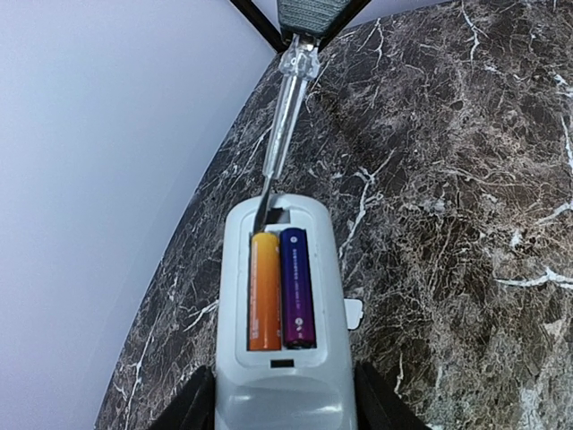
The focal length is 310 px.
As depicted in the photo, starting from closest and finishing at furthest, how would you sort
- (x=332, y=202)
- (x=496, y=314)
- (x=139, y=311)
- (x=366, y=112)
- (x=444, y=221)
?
(x=496, y=314) < (x=444, y=221) < (x=332, y=202) < (x=366, y=112) < (x=139, y=311)

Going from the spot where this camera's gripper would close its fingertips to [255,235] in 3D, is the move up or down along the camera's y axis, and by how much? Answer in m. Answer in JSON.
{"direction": "up", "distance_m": 0.047}

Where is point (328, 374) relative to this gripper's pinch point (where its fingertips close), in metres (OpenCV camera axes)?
(0.012, -0.008, -0.011)

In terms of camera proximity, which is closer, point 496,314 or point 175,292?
point 496,314

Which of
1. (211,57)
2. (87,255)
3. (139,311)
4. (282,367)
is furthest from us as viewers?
(211,57)

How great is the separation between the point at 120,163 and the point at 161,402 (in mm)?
415

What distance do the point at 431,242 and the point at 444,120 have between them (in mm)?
149

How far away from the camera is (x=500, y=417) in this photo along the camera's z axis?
0.144 m

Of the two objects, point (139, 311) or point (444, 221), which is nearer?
point (444, 221)

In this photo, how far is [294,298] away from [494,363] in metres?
0.186

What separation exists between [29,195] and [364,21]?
72.4cm

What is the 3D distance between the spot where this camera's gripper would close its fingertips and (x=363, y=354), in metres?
0.175

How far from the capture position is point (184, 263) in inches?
19.09

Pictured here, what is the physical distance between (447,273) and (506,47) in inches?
12.23

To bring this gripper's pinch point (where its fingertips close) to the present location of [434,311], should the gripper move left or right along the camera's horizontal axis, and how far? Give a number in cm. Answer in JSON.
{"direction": "right", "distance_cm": 12.4}

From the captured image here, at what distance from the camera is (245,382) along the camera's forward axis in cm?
8.0

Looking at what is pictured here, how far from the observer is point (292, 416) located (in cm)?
7.3

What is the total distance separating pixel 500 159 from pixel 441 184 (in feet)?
0.217

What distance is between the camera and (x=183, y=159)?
0.605 meters

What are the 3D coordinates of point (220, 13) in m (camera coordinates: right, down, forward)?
(-0.142, -0.492, 0.628)

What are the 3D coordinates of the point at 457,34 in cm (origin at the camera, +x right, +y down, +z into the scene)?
(26.5, -26.9, 34.6)

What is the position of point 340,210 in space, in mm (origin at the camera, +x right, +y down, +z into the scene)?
(68, -6, 337)

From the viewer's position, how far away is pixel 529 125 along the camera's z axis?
0.226 meters

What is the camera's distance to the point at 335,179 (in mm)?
366

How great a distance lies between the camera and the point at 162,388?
37.2 cm

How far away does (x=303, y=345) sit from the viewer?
8.8cm

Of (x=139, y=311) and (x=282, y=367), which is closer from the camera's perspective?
(x=282, y=367)
